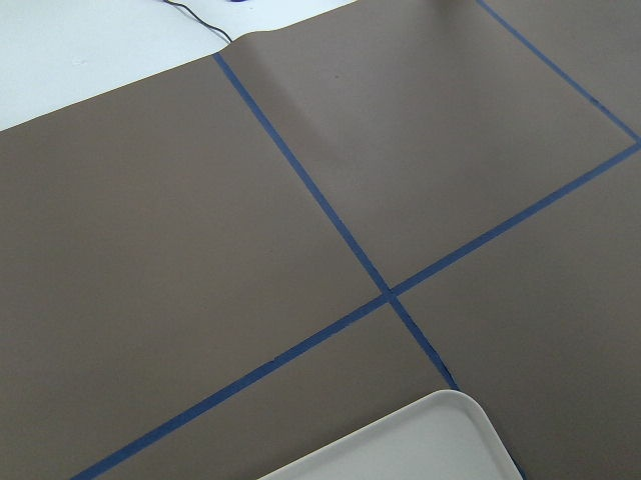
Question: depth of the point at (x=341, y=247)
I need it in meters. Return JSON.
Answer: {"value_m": 0.49}

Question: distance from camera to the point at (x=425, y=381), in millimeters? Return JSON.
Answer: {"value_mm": 435}

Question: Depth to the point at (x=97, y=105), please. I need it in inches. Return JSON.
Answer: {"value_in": 22}

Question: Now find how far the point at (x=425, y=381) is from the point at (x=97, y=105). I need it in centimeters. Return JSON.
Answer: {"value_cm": 49}

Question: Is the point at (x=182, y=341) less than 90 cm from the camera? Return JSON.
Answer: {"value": true}

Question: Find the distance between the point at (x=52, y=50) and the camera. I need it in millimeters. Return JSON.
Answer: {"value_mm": 746}

